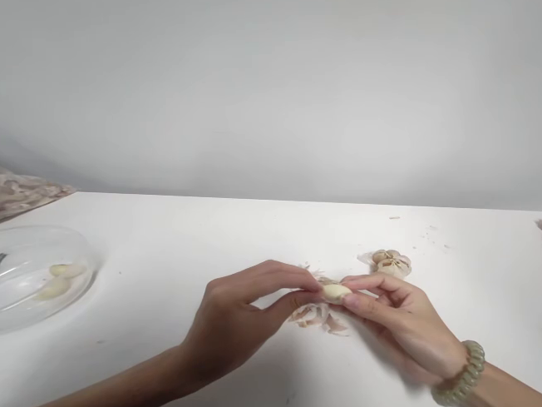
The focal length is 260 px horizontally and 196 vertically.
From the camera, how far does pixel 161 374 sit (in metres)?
0.184

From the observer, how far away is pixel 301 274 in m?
0.208

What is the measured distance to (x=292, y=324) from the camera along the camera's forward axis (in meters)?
0.270

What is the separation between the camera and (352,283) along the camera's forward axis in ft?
0.707

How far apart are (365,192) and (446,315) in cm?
39.1

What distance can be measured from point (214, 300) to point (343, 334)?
15.6 centimetres

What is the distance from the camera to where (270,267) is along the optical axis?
0.210m

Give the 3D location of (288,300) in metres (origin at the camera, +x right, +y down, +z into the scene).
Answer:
(0.014, 0.102, 0.207)

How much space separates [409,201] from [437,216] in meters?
0.157

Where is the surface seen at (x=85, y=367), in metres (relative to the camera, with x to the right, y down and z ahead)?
(-0.152, 0.185, 0.258)

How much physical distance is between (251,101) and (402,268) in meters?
0.541

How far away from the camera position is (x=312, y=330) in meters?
0.260

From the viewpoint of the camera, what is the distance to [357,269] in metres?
0.325

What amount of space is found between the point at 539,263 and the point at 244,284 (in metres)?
0.432

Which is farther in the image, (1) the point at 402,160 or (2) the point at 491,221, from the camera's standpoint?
(1) the point at 402,160

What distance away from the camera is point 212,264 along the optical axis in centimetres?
35.8

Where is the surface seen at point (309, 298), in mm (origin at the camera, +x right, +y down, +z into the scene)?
(31, 102, 207)

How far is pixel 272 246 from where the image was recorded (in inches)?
14.76

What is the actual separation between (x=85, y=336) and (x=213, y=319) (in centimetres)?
17.6
